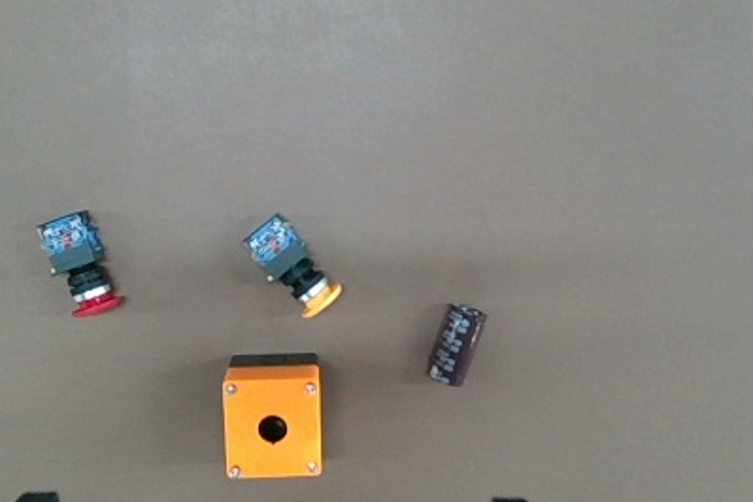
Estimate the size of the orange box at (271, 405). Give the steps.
Real size ~ 9.3 cm
Opposite edges: (270, 356), (273, 477)
Size in the image = sqrt((273 - 270)**2 + (477 - 356)**2) = 121 px
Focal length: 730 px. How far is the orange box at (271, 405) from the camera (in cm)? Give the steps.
Distance = focal length * real size / size in the image = 730 * 9.3 / 121 = 56.1 cm
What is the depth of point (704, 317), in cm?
60.9
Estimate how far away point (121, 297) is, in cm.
58.6
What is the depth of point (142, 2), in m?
0.550
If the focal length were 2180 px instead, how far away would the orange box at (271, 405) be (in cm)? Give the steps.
Distance = focal length * real size / size in the image = 2180 * 9.3 / 121 = 167.6 cm
